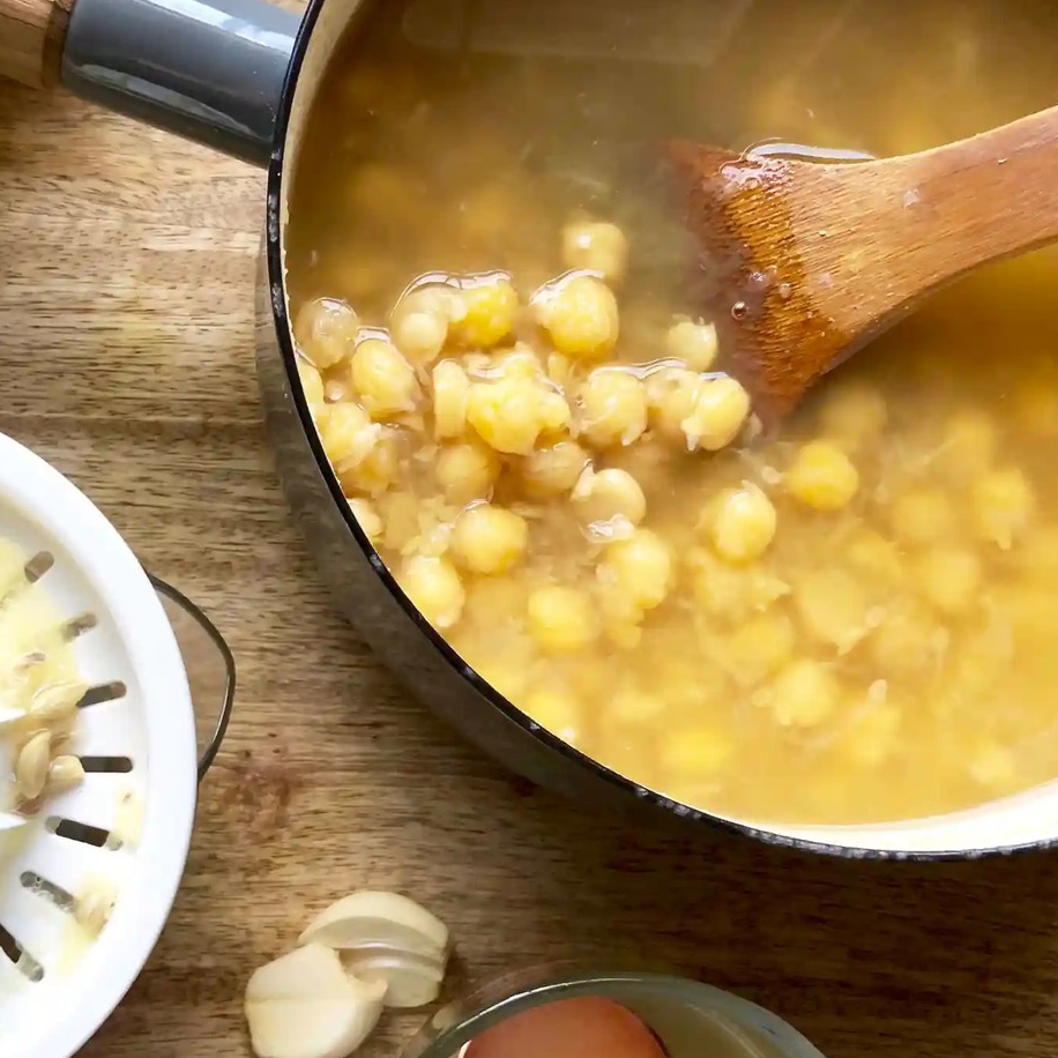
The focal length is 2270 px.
What's the camera's distance to the grey metal ferrule?

343 mm

Could you estimate how far the garlic clove at 379,925 is from the camera?

411 mm

